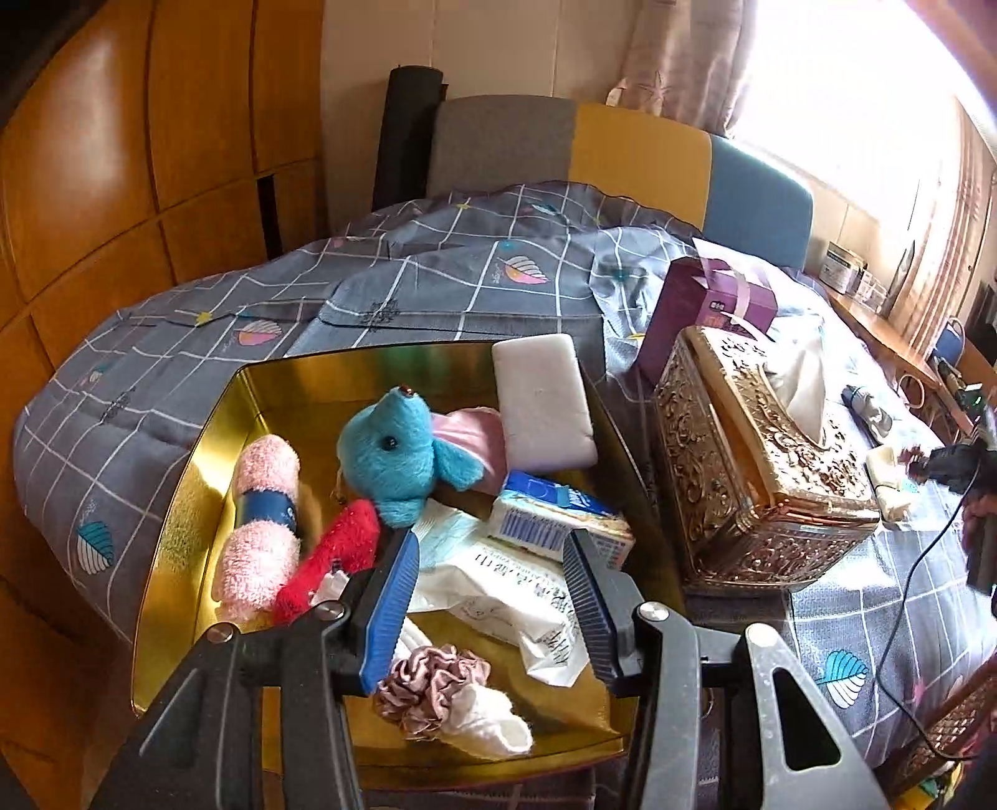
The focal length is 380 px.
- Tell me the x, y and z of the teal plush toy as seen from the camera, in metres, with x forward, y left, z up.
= 0.212, 0.055, -0.014
